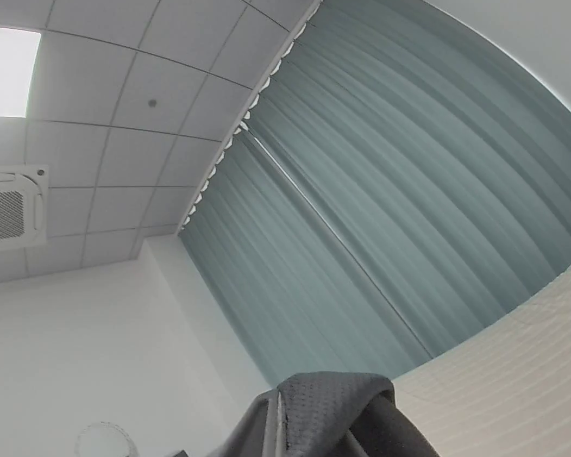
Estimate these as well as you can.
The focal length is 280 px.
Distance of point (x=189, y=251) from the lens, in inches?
132.0 in

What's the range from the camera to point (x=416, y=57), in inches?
65.6 in

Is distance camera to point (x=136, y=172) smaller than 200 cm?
no

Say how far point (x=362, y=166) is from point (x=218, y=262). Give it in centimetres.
184.3 cm

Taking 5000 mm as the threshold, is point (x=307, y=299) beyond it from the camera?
no

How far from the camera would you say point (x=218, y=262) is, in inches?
118.9 in

